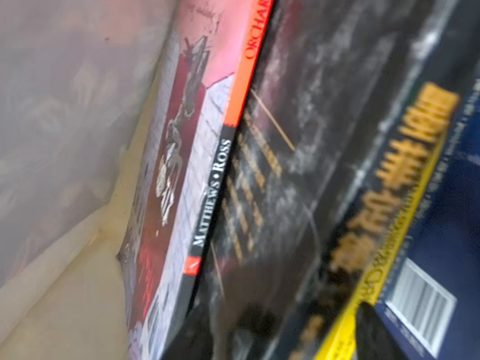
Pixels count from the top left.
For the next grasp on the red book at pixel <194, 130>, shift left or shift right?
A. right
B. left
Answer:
B
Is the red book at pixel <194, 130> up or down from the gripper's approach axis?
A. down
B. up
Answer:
B
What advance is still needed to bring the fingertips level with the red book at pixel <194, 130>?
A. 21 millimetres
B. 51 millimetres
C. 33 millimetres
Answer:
B
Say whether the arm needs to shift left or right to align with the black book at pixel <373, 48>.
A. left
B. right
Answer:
B
